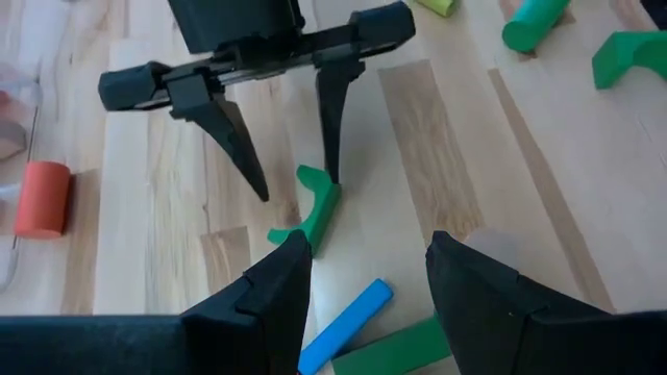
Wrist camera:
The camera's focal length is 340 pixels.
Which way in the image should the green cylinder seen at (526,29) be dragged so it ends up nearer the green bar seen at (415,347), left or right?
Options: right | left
left
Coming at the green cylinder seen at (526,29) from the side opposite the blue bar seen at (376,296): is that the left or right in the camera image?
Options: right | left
right
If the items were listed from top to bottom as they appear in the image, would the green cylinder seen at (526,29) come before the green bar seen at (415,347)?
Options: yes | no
yes
